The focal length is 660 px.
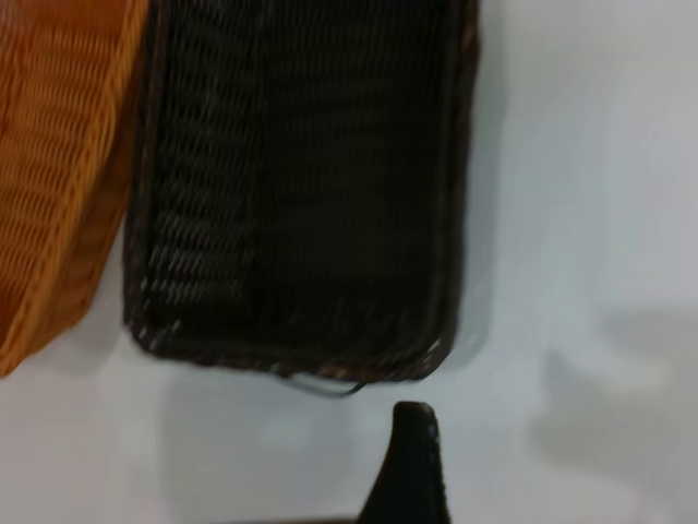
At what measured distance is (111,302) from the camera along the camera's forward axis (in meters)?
0.521

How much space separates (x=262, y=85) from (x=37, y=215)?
0.221 meters

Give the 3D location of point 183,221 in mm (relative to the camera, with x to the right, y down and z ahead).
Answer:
(-108, -32, 450)

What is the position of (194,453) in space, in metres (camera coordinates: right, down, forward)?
(-0.107, 0.134, 0.481)

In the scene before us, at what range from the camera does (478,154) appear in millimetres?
440

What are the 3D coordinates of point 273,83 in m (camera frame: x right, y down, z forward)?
(-0.053, -0.139, 0.501)

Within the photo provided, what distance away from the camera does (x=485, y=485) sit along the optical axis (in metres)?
0.415

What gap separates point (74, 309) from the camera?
1.698 feet

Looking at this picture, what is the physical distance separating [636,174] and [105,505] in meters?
0.439

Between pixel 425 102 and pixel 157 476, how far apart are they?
33.1 cm

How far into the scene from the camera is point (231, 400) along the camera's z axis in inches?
18.76

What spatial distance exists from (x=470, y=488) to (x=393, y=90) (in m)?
0.273

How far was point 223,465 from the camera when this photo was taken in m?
0.474

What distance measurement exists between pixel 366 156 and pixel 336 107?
0.046 metres

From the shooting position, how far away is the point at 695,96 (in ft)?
1.324

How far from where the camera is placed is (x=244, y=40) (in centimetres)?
49.9

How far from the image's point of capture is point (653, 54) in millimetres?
415

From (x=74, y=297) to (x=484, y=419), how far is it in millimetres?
317
